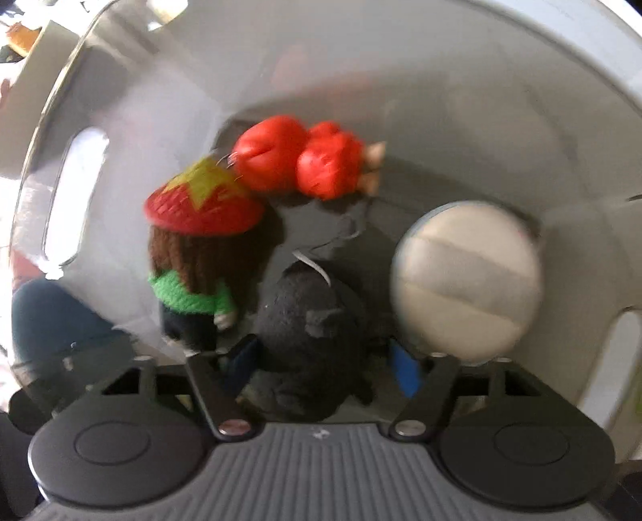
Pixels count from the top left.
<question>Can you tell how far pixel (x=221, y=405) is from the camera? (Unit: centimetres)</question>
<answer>roughly 6.2 cm</answer>
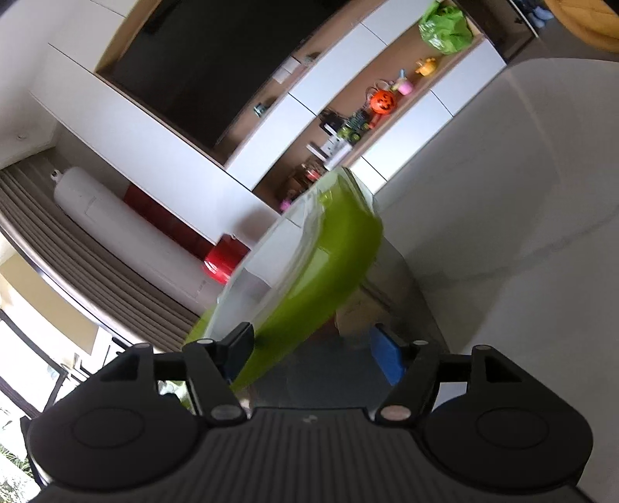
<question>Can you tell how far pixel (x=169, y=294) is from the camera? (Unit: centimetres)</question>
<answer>roughly 178.9 cm</answer>
